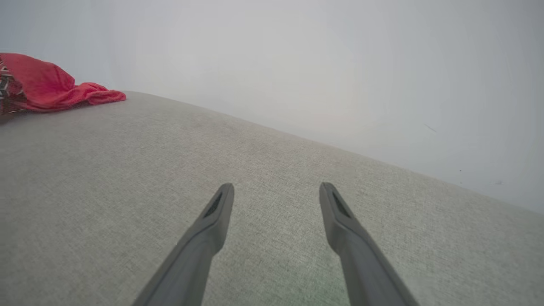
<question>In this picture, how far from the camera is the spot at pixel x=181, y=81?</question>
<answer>The spot at pixel x=181, y=81 sits about 629 millimeters away.</answer>
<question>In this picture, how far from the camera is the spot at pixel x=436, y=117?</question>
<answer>The spot at pixel x=436, y=117 sits about 375 millimeters away.</answer>
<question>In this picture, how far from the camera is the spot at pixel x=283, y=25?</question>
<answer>The spot at pixel x=283, y=25 sits about 426 millimeters away.</answer>
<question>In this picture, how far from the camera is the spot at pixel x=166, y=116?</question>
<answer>The spot at pixel x=166, y=116 sits about 351 millimeters away.</answer>
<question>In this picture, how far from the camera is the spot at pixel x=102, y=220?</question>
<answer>The spot at pixel x=102, y=220 sits about 162 millimeters away.</answer>
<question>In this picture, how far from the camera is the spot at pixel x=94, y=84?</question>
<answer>The spot at pixel x=94, y=84 sits about 391 millimeters away.</answer>
